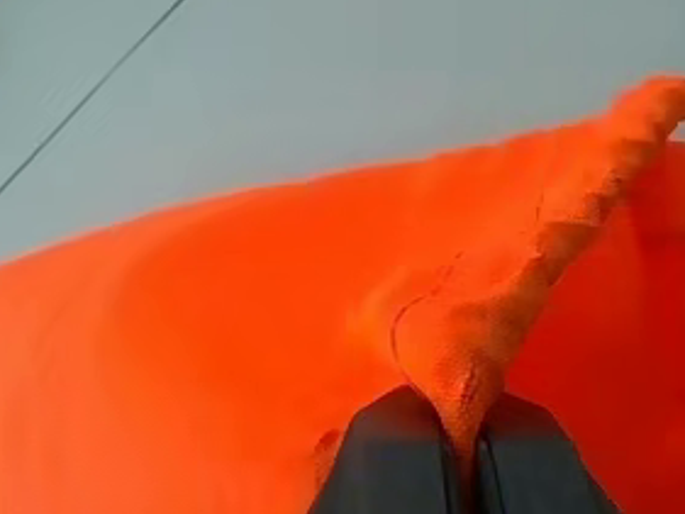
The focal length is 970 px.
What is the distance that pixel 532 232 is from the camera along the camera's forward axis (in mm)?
109

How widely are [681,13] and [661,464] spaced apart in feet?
0.355

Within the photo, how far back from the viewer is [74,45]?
0.330 metres

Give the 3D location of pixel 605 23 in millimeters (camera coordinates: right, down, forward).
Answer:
(55, -48, 204)

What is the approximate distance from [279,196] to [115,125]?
0.127m

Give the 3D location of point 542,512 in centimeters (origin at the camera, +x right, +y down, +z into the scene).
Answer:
(1.5, 1.9, 7.0)

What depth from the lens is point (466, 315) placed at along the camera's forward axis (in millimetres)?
90

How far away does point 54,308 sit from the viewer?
7.32 inches

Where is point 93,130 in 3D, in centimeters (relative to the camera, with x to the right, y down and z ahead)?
(-7.3, -3.7, 29.0)

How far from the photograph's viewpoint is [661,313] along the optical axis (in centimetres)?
13.4

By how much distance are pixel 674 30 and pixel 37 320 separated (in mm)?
138

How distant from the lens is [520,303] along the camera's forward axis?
94 mm

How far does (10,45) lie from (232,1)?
10.9 centimetres

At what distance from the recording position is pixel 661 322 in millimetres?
133

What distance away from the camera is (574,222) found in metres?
0.111

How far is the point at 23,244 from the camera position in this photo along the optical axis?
272mm
